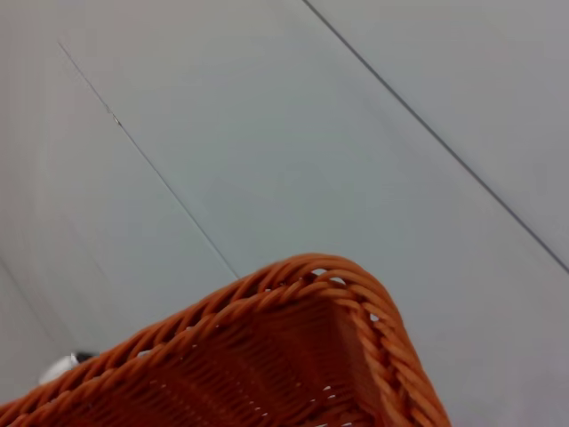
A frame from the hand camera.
Prompt: From the camera's viewpoint, is the spot at 541,127 closer in than the spot at 395,192? Yes or no?
Response: yes

Prompt: From the camera's viewpoint, is the spot at 108,142 closer in than the spot at 408,218? Yes or no?
Response: no

Prompt: From the camera's viewpoint, is the spot at 289,100 closer in than the spot at 507,71? Yes or no?
Response: no

Prompt: Report the point-to-point distance between the spot at 108,142 and the spot at 408,218. Use inches.
Response: around 16.0 in

Prompt: Along the viewing direction, how far away is the spot at 464,267 (inches)?
Response: around 18.8 in

Prompt: Between the spot at 395,192 and the spot at 289,100, how far is it (inches)?
Response: around 5.7 in

